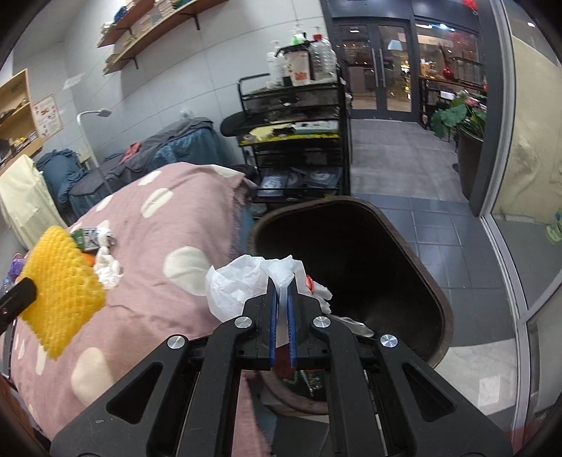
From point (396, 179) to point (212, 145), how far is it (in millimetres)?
1584

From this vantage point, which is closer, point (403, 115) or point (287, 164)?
point (287, 164)

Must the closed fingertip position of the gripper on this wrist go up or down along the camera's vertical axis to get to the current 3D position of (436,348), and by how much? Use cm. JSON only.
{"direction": "down", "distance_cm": 8.2}

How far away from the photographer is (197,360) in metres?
0.062

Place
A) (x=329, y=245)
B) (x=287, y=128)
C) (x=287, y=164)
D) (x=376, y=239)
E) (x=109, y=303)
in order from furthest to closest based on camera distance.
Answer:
(x=287, y=164) > (x=287, y=128) > (x=329, y=245) > (x=376, y=239) > (x=109, y=303)

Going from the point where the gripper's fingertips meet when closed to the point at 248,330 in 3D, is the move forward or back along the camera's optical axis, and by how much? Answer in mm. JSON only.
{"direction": "back", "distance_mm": 59}

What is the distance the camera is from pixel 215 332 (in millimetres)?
68

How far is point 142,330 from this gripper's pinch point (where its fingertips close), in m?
0.138

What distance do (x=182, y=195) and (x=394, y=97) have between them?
4234 mm

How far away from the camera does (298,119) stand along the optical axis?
0.672 m

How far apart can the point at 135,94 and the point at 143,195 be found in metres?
1.622

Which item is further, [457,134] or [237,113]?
[457,134]

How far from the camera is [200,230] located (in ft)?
0.935

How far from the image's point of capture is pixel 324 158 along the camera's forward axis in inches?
29.06

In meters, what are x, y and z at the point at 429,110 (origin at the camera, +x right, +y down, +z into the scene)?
(2.562, -2.028, 2.713)

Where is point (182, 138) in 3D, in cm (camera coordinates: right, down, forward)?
(-50.6, -45.1, 94.8)

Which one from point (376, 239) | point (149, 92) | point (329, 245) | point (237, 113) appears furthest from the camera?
point (149, 92)

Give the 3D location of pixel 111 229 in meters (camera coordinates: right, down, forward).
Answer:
(-0.354, 0.003, 0.347)

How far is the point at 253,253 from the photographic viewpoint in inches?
11.30

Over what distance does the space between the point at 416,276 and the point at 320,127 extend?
495 mm

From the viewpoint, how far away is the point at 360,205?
1.101 ft

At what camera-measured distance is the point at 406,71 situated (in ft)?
8.578

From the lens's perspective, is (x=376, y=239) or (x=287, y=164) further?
(x=287, y=164)

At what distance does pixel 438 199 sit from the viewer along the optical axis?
1432mm

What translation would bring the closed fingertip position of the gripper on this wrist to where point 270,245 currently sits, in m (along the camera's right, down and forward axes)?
(-0.020, -0.007, 0.227)

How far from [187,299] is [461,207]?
5.517ft

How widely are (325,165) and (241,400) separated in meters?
0.745
